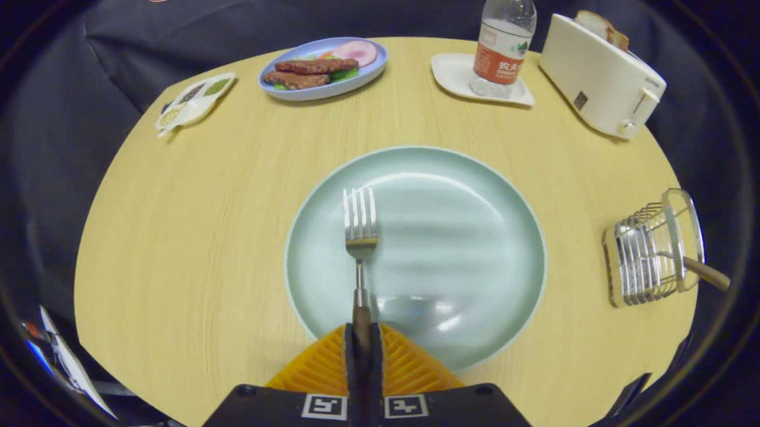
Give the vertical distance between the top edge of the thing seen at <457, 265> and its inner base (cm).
2cm.
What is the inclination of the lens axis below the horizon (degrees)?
65°.
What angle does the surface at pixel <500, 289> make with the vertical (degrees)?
82°.
